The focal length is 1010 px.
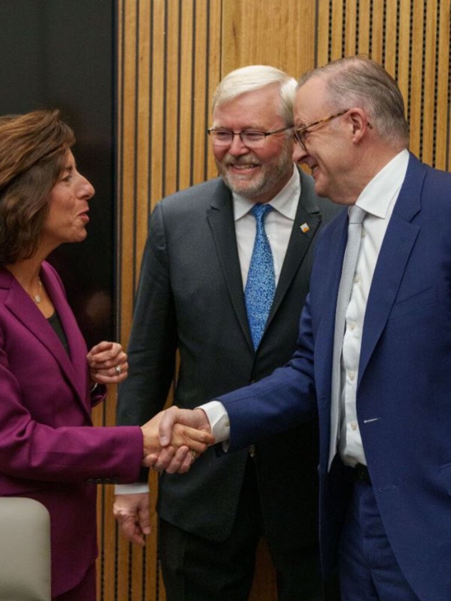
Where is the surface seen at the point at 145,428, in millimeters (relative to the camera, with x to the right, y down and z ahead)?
(-214, 345, 2701)

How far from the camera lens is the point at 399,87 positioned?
346cm

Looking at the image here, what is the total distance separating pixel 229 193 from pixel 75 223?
2.06 feet

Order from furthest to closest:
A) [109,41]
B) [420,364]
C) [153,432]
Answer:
[109,41]
[153,432]
[420,364]

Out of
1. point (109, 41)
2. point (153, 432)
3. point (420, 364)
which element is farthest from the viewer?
point (109, 41)

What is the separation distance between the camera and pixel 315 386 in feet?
9.05

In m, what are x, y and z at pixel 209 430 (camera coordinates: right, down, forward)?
(-0.04, 0.35, 2.72)

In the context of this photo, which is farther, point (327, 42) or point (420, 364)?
point (327, 42)

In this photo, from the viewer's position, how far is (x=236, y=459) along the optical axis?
2949mm

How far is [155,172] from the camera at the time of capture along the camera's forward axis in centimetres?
348

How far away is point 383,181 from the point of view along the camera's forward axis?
7.97ft

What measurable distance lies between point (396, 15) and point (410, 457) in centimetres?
178

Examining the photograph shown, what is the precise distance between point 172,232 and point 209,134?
35 cm

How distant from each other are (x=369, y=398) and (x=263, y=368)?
2.14 feet

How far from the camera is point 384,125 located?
2467 millimetres

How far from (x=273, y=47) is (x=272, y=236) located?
2.50ft

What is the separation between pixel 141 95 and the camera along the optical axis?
3.43 meters

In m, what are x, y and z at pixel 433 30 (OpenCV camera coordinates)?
(0.72, -0.93, 3.46)

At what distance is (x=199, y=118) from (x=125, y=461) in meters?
1.40

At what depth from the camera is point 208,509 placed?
2959 mm

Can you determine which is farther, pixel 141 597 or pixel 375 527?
pixel 141 597

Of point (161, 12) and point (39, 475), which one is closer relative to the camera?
point (39, 475)

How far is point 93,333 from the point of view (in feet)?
11.5
